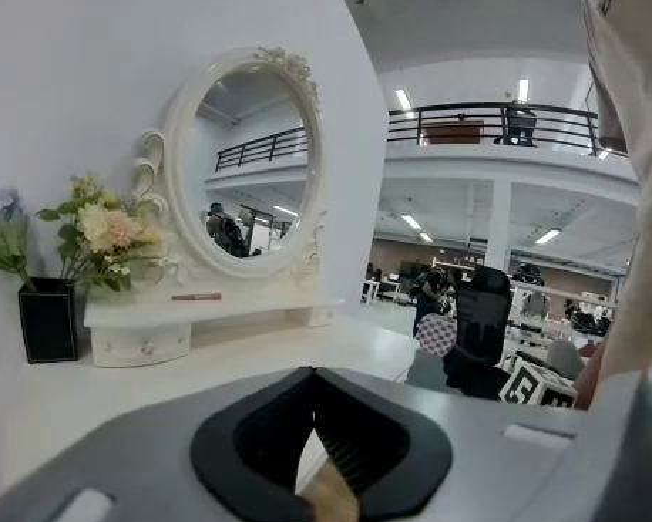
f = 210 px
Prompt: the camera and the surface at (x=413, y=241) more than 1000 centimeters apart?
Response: No

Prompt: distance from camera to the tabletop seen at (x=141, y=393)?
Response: 22.4 centimeters

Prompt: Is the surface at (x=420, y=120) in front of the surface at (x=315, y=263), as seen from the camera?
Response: No

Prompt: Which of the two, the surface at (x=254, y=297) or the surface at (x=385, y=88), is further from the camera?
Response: The surface at (x=385, y=88)

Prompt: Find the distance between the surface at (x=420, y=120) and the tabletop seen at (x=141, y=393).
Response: 441.2 centimeters

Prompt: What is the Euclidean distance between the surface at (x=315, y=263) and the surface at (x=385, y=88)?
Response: 593.8 centimeters

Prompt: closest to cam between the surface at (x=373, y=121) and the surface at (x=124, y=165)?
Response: The surface at (x=124, y=165)

